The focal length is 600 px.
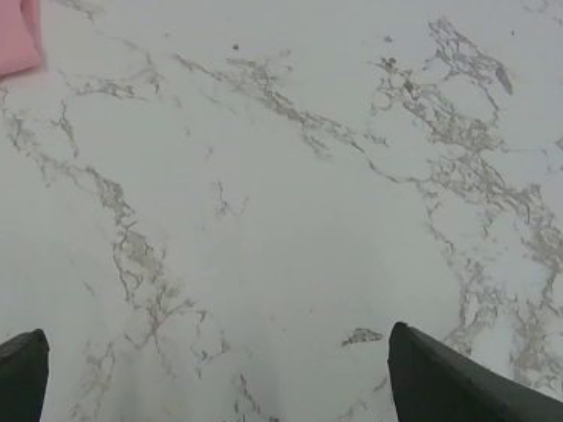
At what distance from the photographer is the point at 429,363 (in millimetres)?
122

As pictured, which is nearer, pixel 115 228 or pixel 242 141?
pixel 115 228

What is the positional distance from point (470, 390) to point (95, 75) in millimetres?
259

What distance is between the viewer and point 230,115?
0.964 feet

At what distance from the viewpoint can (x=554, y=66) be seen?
1.067 ft

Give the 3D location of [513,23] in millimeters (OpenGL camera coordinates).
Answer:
(123, 99, -343)

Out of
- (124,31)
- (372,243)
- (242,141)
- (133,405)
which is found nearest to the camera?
(133,405)

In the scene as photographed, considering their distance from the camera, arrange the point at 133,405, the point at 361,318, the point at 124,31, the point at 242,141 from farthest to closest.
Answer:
the point at 124,31 > the point at 242,141 > the point at 361,318 > the point at 133,405

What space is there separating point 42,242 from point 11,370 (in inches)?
5.48

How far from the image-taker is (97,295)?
0.234m

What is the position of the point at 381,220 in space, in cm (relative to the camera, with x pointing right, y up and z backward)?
(4.2, -0.5, -26.4)

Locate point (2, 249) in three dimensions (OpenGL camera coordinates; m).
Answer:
(-0.118, -0.016, -0.243)

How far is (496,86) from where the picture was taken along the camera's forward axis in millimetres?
314

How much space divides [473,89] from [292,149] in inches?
3.87

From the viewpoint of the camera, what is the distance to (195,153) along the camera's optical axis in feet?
0.916

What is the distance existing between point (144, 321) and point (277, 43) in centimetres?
17.0

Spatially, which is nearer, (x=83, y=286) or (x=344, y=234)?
(x=83, y=286)

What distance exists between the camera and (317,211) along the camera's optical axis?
0.264 meters

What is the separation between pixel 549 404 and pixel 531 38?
0.281 metres

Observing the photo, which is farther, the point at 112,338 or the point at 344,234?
the point at 344,234

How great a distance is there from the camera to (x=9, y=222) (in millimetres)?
252

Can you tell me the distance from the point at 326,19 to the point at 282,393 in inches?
8.30

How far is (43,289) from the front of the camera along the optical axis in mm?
234
